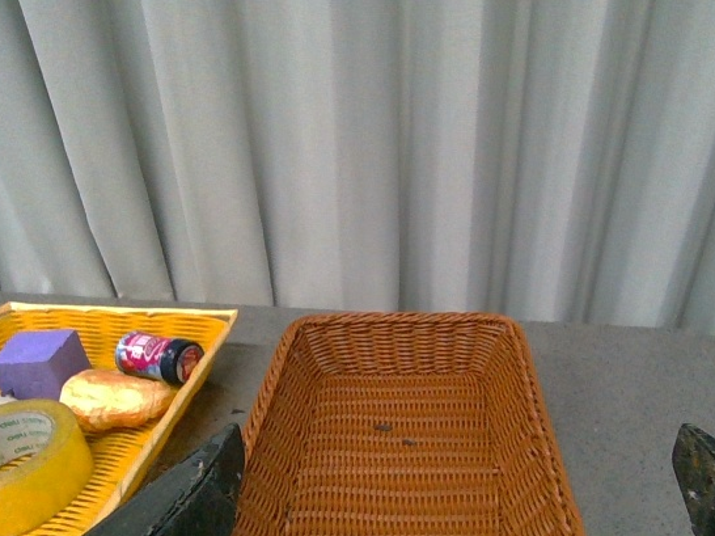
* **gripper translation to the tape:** 0.291m to the left / 0.237m down / 0.193m forward.
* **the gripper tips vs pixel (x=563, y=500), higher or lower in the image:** Higher.
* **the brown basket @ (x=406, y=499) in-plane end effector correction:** 0.008m to the left / 0.263m down.
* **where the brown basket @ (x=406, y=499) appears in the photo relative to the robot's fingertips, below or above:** Below.
